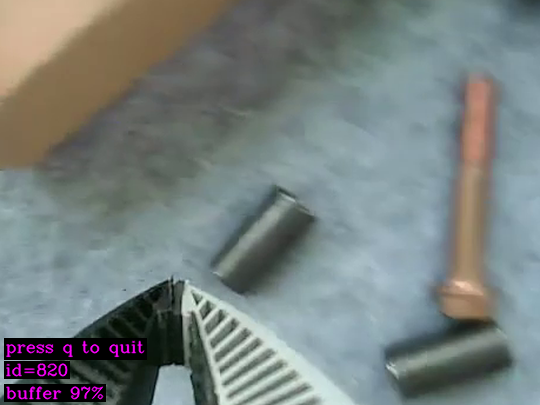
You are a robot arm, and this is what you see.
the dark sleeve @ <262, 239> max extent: 1.4 inches
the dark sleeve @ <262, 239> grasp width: 0.6 inches
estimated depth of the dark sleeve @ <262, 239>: 6.5 inches
